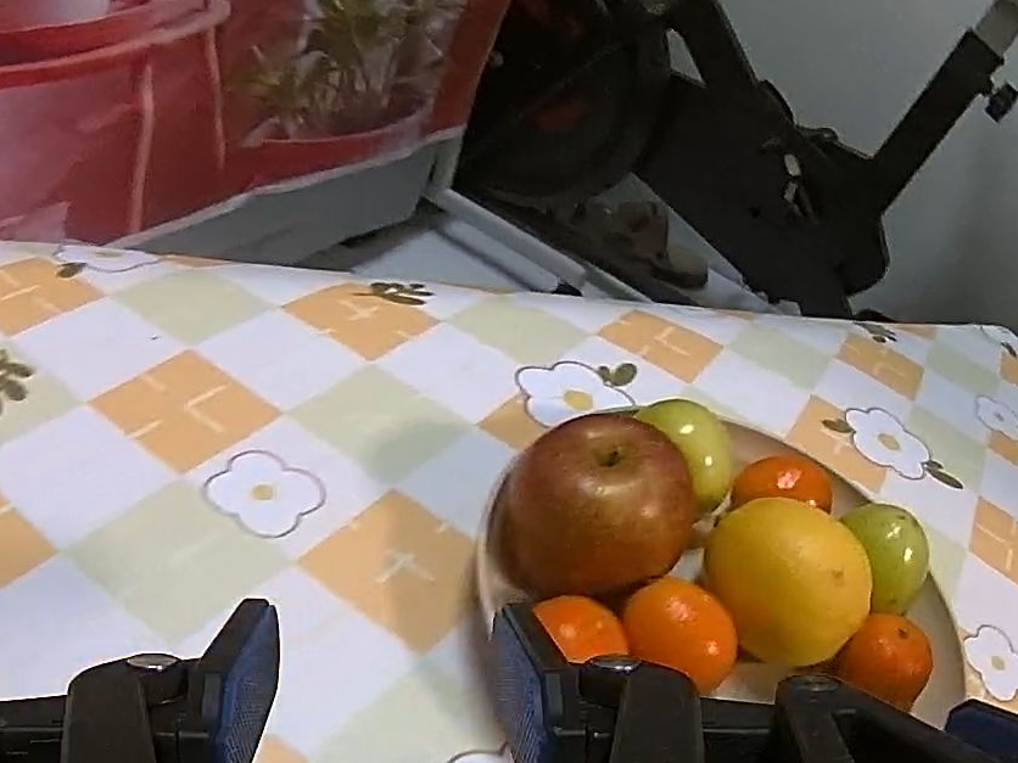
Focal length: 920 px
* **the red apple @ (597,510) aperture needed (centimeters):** 6
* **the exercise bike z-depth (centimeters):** 129
